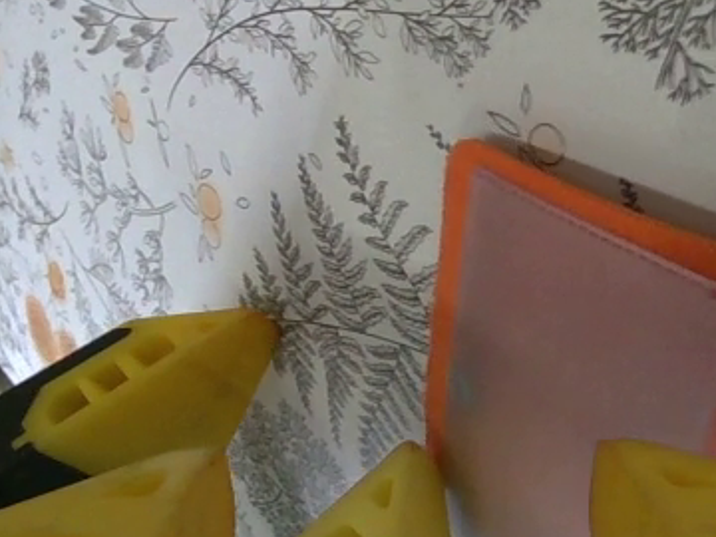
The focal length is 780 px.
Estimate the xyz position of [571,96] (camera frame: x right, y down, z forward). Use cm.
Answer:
(3.5, -2.8, 12.3)

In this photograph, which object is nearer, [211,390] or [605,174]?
[605,174]

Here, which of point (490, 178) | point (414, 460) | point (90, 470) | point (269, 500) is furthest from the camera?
point (269, 500)

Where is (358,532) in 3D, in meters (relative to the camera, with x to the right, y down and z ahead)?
(0.000, 0.050, 0.156)

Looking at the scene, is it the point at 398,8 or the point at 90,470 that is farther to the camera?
the point at 90,470

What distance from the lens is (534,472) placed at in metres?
0.147

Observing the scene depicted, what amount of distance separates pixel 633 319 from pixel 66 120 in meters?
0.252

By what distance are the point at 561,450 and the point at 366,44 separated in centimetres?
8.7

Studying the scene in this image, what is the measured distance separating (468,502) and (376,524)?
0.024 meters

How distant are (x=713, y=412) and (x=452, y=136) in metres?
0.067

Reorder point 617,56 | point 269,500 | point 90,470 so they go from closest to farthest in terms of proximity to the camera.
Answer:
point 617,56
point 90,470
point 269,500

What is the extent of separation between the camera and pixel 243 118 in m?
0.203

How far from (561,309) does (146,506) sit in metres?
0.076

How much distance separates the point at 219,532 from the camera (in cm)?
9.4

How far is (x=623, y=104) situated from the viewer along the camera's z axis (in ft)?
0.382

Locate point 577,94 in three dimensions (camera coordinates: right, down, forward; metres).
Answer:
(0.036, -0.028, 0.122)

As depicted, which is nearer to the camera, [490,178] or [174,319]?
[490,178]

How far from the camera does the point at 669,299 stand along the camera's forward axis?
110mm

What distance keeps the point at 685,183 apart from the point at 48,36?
0.260m

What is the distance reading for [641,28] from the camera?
110 millimetres

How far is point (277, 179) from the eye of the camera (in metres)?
0.199

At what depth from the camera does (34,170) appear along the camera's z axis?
1.149 ft

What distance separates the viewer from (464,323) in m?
0.152
